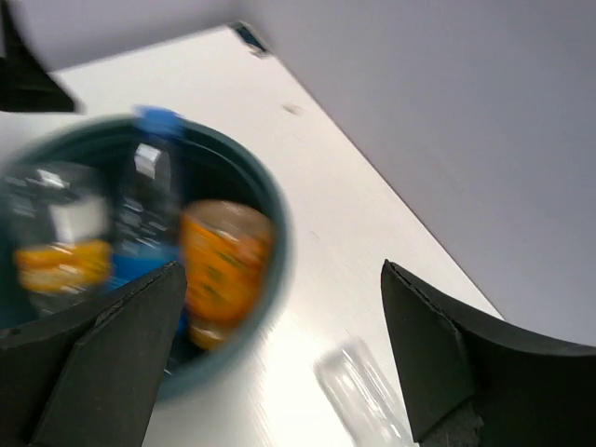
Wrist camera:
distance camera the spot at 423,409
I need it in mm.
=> 100 millimeters from the camera.
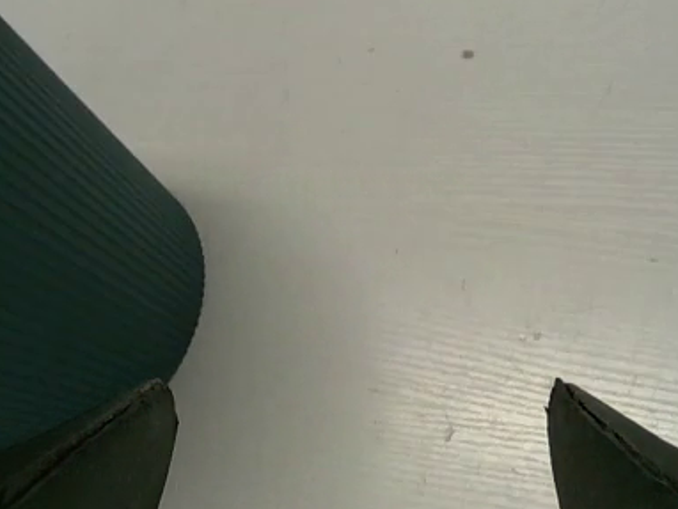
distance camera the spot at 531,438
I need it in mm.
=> 272 millimeters from the camera.
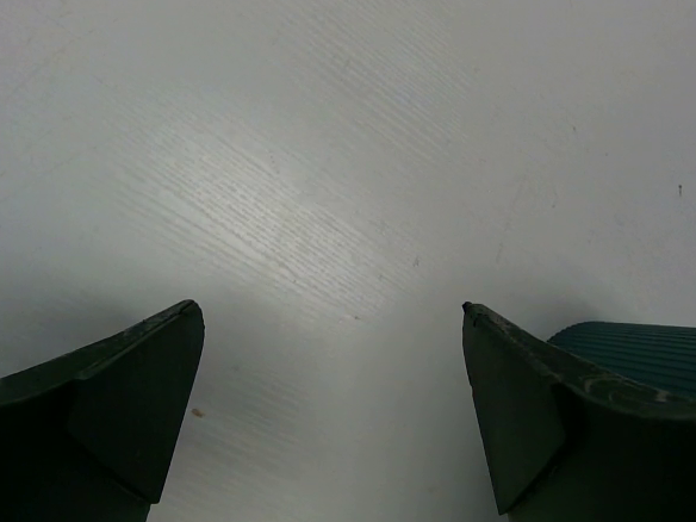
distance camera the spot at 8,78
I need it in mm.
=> 210 millimeters from the camera.
